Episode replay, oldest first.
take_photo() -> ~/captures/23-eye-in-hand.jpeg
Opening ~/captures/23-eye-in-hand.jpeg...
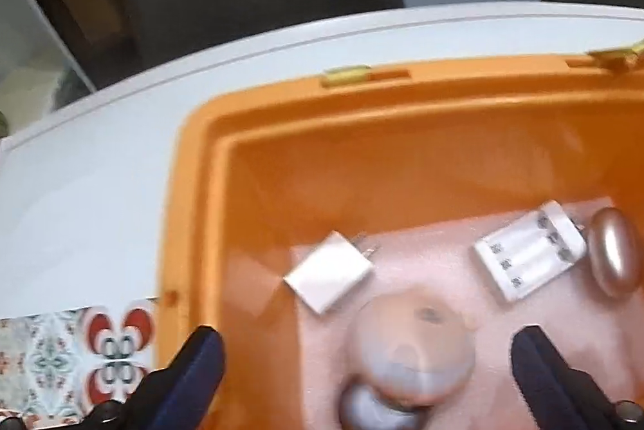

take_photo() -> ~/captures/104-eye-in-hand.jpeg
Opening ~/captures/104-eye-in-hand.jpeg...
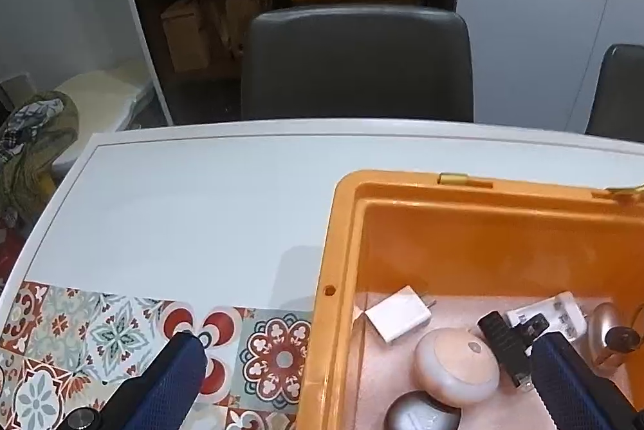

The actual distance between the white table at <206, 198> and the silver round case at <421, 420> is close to 356 mm.
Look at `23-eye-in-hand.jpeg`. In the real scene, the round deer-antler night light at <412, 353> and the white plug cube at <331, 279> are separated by 77 mm, point to point.
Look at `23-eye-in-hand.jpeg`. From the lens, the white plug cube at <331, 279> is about 246 mm away.
